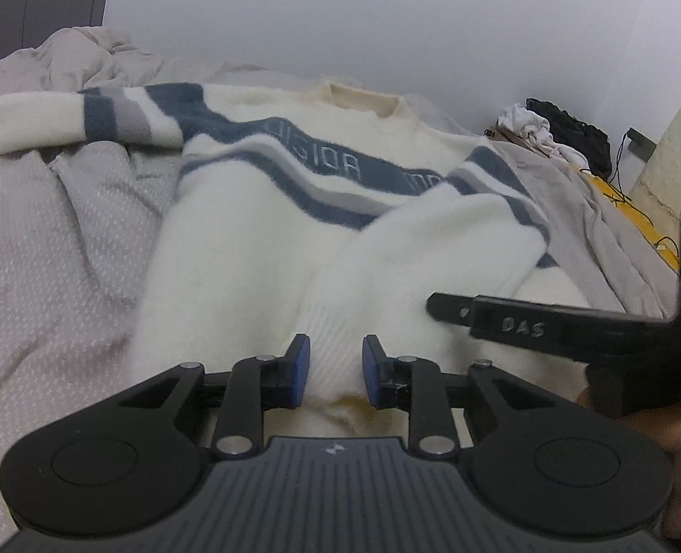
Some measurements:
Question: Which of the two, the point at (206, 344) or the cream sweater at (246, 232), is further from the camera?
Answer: the cream sweater at (246, 232)

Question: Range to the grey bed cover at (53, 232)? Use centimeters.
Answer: 19.5cm

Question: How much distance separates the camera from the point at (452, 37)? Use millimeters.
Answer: 958mm

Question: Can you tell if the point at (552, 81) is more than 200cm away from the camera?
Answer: nope

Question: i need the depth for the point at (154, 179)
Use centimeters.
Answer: 27.7cm

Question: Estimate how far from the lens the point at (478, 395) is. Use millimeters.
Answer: 85mm

